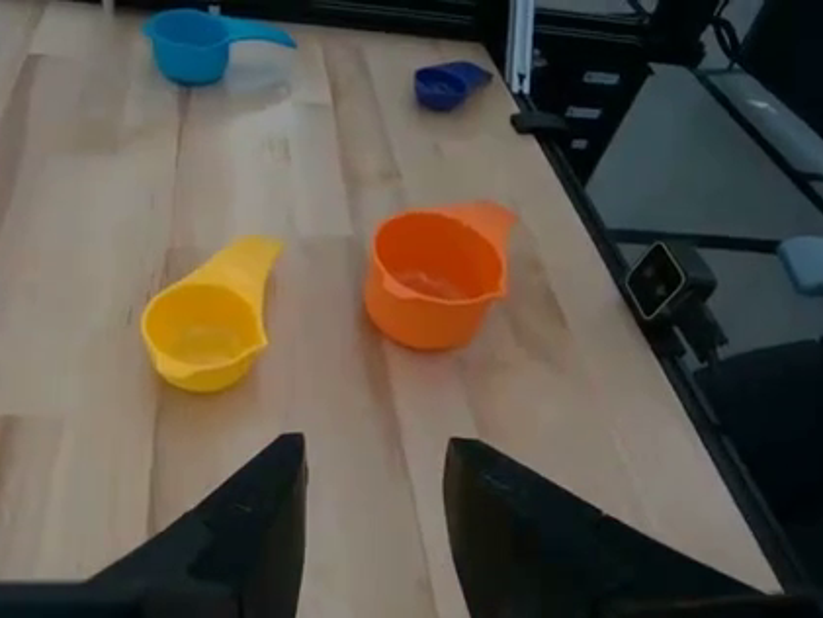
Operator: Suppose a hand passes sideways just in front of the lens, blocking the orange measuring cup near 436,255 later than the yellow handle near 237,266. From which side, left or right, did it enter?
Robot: left
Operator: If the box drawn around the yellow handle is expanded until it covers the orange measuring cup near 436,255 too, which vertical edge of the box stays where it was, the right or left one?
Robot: left
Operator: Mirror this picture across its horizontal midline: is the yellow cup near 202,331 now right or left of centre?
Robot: left
